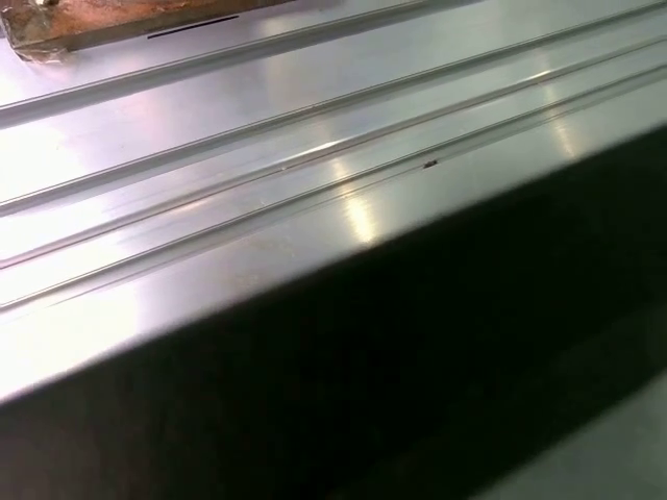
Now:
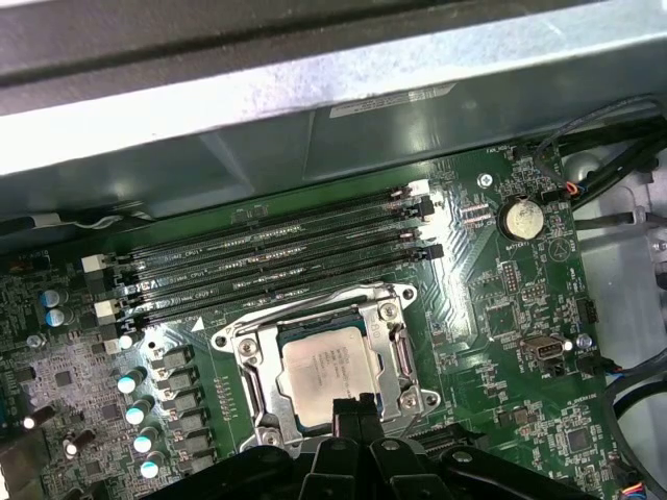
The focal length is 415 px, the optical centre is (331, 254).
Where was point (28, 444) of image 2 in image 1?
out of view
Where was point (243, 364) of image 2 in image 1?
out of view
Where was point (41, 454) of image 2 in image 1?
out of view
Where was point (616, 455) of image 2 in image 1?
out of view
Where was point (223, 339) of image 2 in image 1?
out of view
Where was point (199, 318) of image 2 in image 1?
out of view
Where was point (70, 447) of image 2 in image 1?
out of view
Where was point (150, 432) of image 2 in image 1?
out of view
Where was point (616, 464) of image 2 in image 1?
out of view
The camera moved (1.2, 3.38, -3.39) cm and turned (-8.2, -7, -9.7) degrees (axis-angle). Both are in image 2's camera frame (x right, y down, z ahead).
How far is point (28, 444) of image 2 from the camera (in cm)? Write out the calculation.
Match in image 1: out of view, so can't triangulate
Depth by eye ≈ 18.3 cm
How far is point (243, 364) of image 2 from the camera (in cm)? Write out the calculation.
Match in image 1: out of view, so can't triangulate
Depth by eye ≈ 19.6 cm
